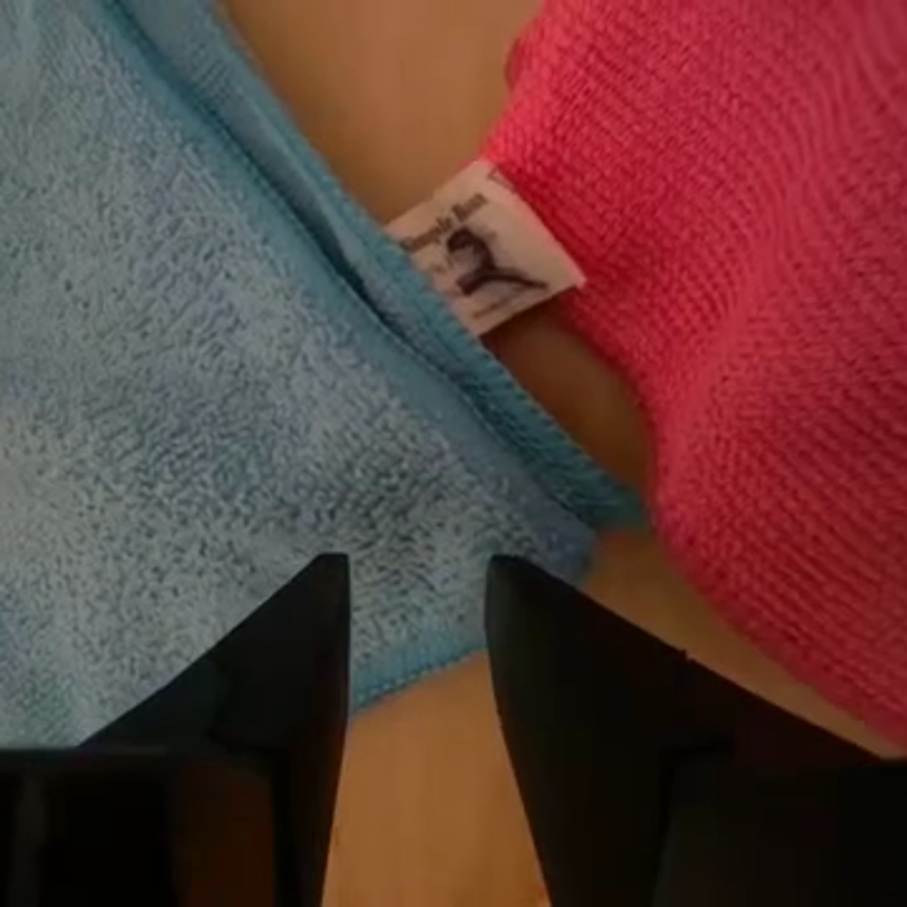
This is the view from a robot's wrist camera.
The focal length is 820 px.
Aligning the TCP with the pink towel at pixel [880, 328] requires a shift to the right.
The three-part move needed to put the fingertips on the small white label at pixel [484, 248] is eight millimetres right, forty-four millimetres up and twenty-five millimetres forward.
The camera sees the pink towel at pixel [880, 328] at a depth of eighty-three millimetres.
